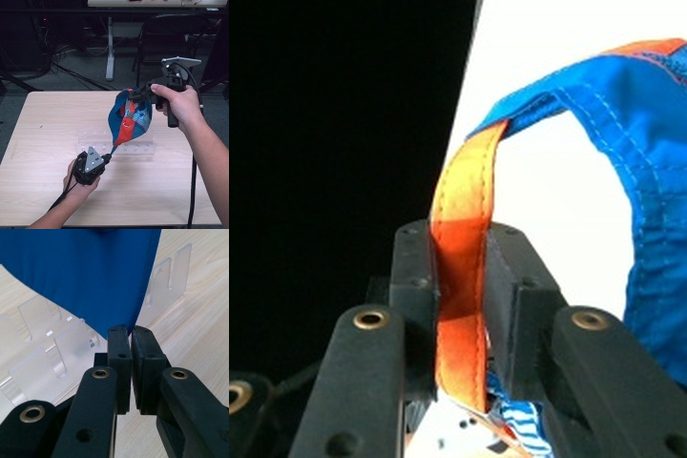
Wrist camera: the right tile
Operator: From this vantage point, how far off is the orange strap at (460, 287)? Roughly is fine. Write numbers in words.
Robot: Five inches
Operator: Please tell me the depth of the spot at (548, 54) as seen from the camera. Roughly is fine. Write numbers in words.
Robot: Twenty inches
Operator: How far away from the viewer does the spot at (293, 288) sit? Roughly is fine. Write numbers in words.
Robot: Forty-nine inches
